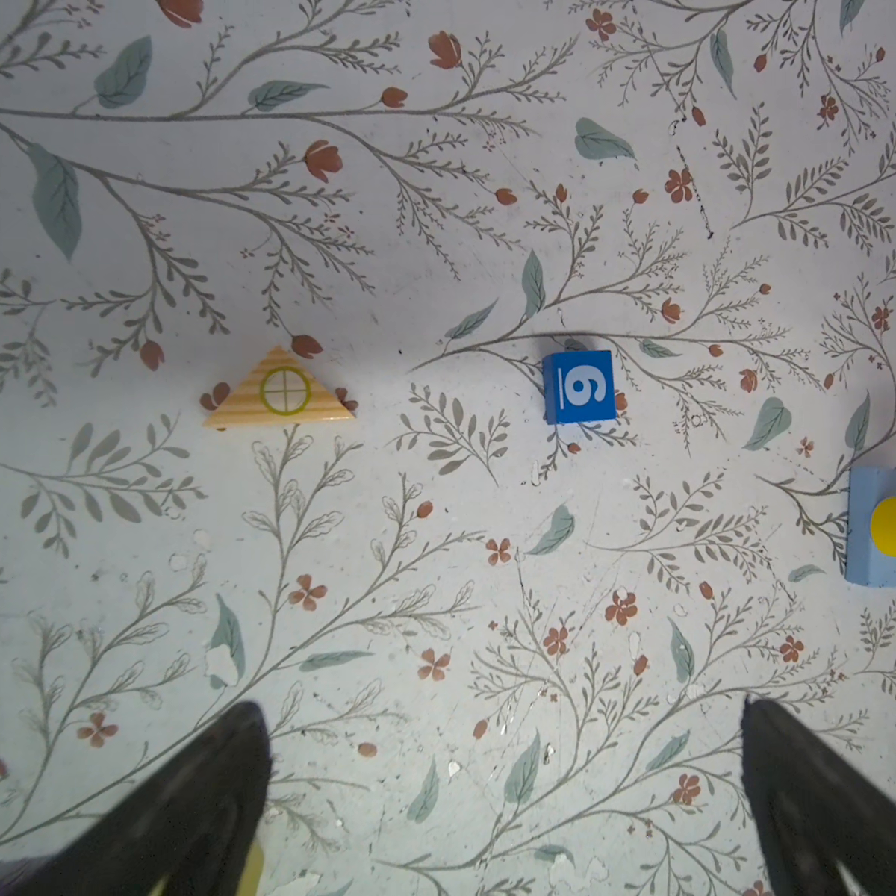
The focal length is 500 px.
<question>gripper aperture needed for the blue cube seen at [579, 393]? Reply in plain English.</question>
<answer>I'd estimate 0.033 metres.</answer>
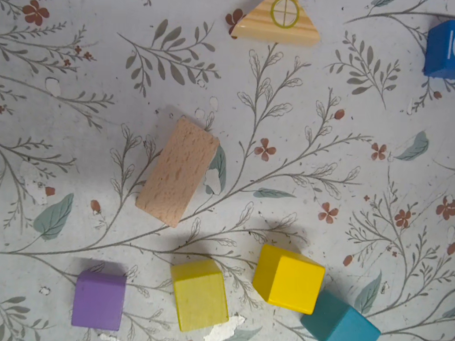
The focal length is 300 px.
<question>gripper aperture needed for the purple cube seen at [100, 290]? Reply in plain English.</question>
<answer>I'd estimate 0.030 metres.</answer>
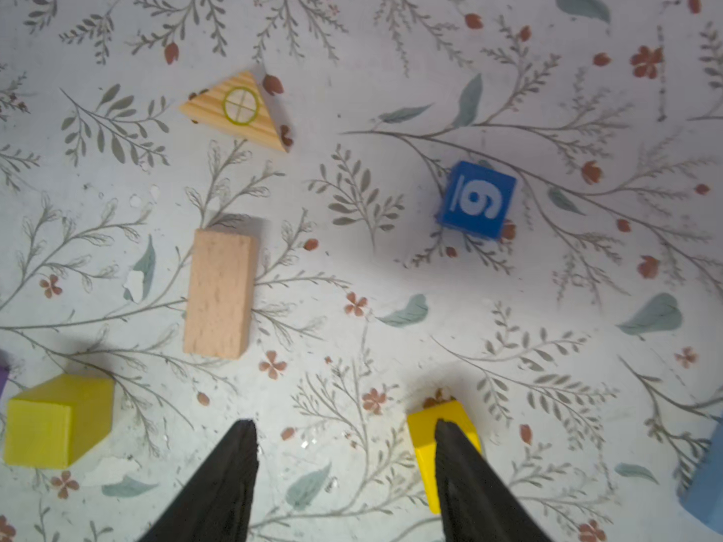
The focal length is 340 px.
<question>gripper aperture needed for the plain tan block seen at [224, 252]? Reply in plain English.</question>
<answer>I'd estimate 0.031 metres.</answer>
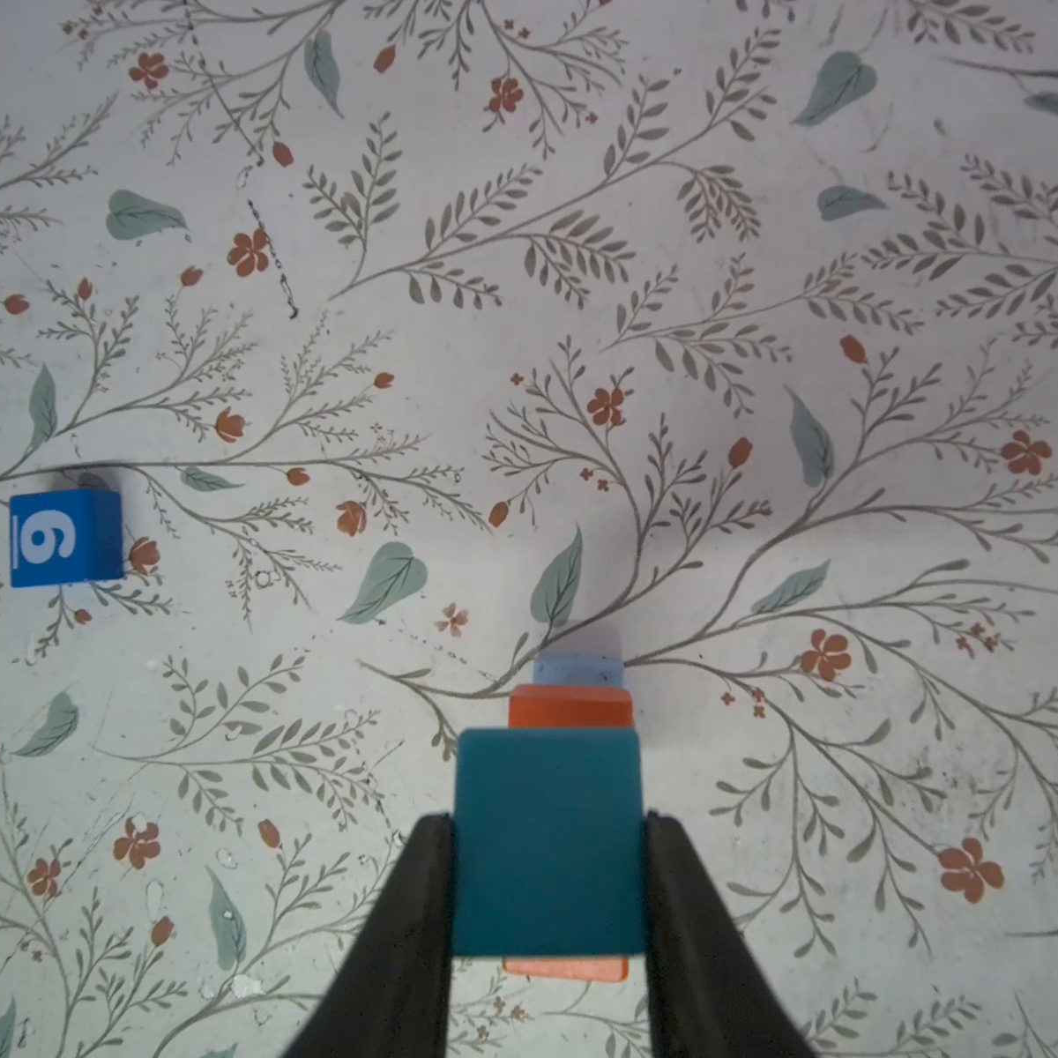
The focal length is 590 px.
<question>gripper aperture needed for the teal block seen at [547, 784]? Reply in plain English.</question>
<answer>I'd estimate 0.027 metres.</answer>
